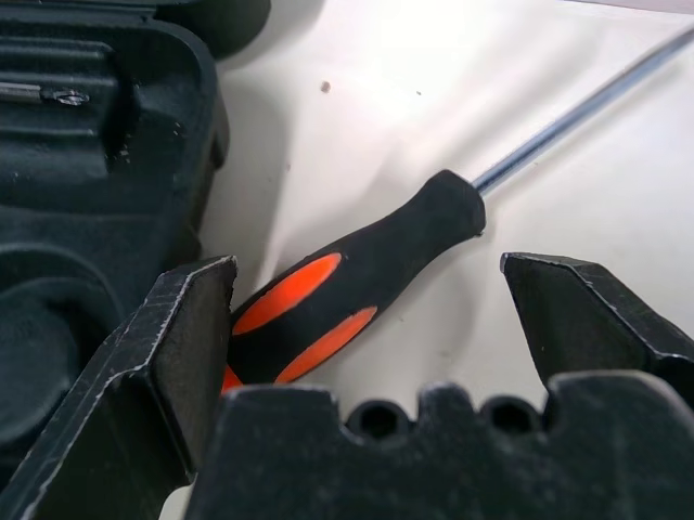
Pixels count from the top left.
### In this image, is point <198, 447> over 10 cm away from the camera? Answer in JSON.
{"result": false}

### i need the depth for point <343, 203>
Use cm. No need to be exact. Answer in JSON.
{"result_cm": 14}

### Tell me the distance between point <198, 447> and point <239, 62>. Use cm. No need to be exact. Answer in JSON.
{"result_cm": 15}

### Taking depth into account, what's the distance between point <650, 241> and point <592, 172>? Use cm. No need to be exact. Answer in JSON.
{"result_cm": 3}

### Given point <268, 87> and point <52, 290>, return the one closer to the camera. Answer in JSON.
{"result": "point <52, 290>"}

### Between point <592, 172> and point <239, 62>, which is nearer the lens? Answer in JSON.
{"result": "point <592, 172>"}

